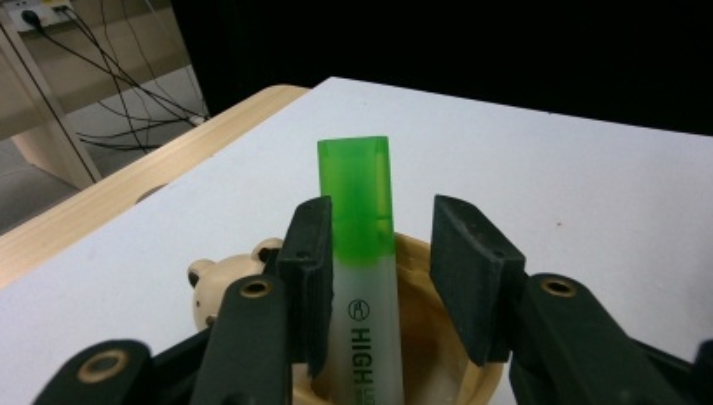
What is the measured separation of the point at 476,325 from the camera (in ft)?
0.253

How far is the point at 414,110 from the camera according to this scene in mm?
394

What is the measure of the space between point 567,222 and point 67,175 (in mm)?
1836

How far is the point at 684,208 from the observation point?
0.836 feet

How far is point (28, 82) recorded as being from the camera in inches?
47.68

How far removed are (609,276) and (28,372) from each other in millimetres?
314

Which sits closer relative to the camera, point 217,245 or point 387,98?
point 217,245

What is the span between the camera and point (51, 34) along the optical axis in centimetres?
120.0

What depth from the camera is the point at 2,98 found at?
1179 mm

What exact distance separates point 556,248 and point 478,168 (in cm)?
9.5

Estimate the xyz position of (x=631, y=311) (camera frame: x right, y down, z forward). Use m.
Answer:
(0.144, 0.057, 0.198)

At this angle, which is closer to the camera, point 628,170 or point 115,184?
point 628,170

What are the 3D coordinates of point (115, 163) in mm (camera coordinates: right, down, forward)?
(-1077, -176, 1670)

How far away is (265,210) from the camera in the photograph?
11.09 inches

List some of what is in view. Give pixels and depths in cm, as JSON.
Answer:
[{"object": "wooden holder", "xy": [440, 339], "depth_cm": 14.7}, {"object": "highlighter", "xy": [358, 253], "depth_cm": 10.0}]

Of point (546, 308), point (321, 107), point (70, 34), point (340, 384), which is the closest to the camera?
point (546, 308)

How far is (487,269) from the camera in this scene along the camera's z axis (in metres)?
0.073

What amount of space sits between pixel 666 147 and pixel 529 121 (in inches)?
4.27
